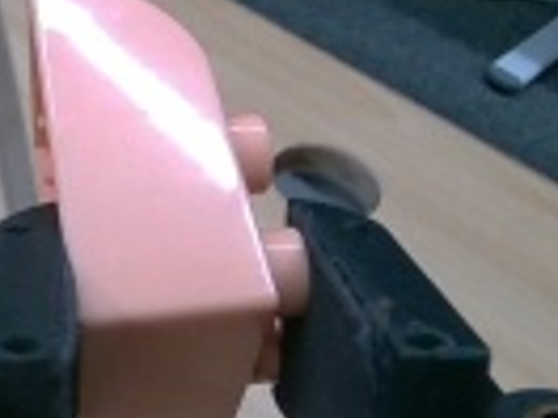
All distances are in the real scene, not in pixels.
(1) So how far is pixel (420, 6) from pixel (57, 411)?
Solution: roughly 72.9 inches
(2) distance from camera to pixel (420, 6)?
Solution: roughly 73.0 inches
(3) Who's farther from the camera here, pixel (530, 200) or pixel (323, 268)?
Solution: pixel (530, 200)
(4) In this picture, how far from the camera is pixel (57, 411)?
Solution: roughly 2.7 inches
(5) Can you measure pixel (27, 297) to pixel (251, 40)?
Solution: roughly 16.4 inches
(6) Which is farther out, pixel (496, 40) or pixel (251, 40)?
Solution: pixel (496, 40)
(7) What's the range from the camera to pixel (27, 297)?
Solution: roughly 3.0 inches
